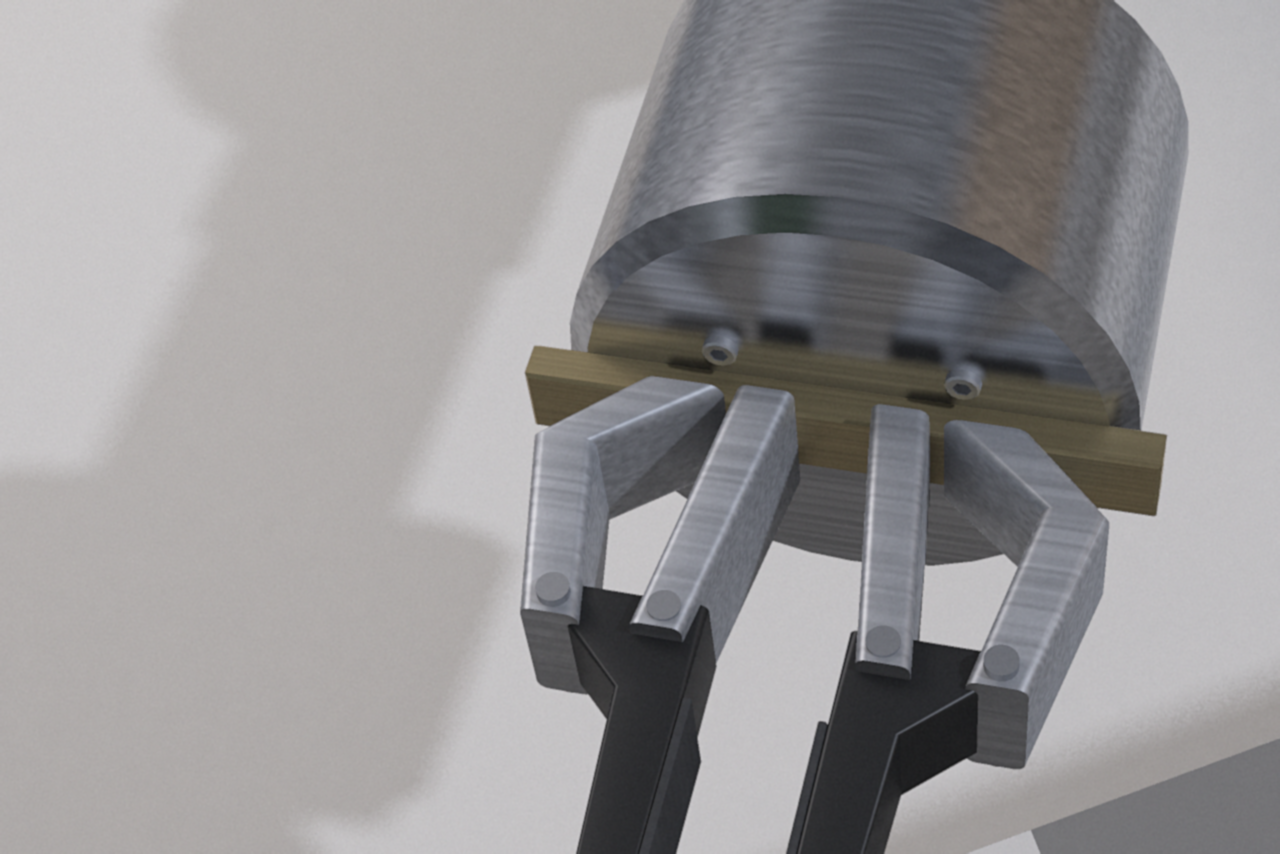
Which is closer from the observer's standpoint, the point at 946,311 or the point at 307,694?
the point at 946,311

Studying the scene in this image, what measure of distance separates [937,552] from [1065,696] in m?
0.132

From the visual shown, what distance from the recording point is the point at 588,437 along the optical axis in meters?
0.340

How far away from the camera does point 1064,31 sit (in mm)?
345

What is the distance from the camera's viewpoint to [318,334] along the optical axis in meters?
0.606

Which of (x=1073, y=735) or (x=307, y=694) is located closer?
(x=1073, y=735)

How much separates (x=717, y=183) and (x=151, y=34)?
39.6 centimetres

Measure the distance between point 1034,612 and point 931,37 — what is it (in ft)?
0.262

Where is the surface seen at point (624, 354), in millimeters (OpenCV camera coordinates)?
(-2, -10, 353)

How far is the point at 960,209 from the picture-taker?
0.321 meters

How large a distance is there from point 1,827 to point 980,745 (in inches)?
11.50

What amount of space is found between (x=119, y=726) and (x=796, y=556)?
0.510ft

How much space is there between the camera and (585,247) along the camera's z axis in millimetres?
600

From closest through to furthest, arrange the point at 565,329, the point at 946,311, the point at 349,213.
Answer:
the point at 946,311
the point at 565,329
the point at 349,213

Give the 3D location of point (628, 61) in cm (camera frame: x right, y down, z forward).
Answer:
(-0.3, -9.3, 63.3)

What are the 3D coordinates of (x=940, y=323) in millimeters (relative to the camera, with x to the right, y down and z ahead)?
(40, -14, 330)

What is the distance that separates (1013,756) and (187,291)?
1.159 ft

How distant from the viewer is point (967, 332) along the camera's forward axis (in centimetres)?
33.0

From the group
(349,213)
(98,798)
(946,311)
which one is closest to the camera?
(946,311)

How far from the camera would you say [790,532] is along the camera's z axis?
0.379 metres

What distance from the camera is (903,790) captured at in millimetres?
322

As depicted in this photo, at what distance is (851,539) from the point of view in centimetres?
37.6
